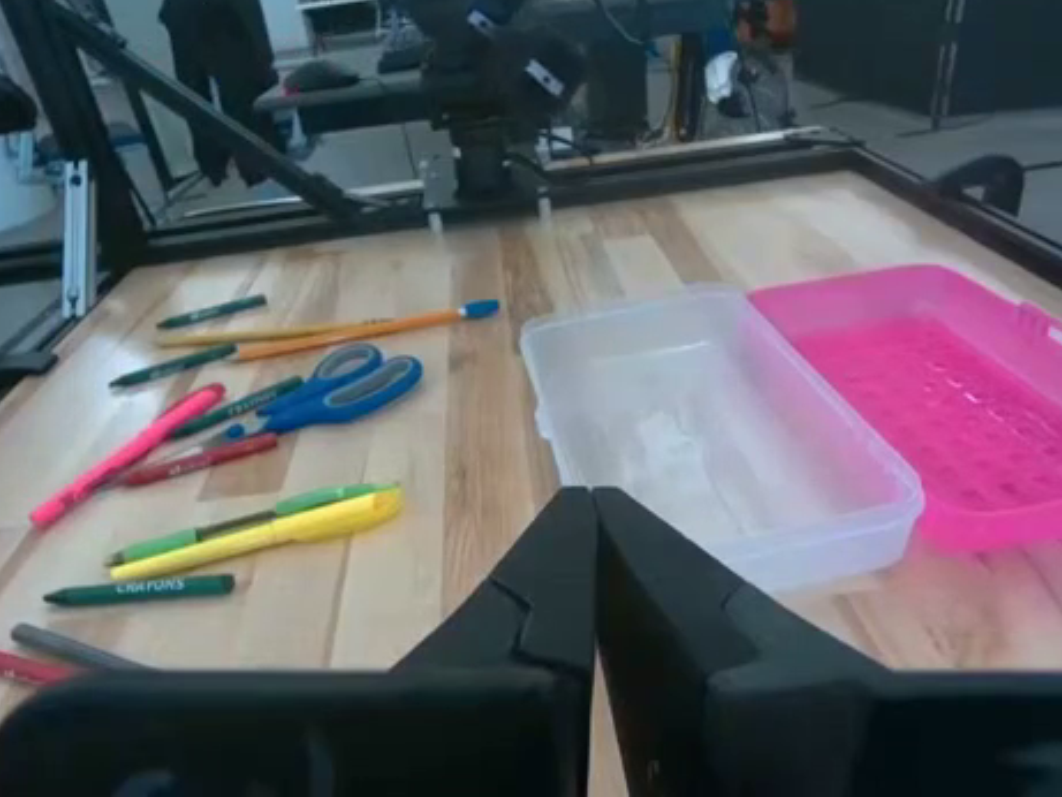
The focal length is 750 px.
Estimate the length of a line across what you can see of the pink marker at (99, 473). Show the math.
Physical size ≈ 12.3 cm
Endpoints: (33, 523), (220, 385)
Apparent size = sqrt((220 - 33)^2 + (523 - 385)^2) = 232 px
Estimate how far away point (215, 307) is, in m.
0.61
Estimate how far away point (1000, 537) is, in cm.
29.3
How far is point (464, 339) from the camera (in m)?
0.52
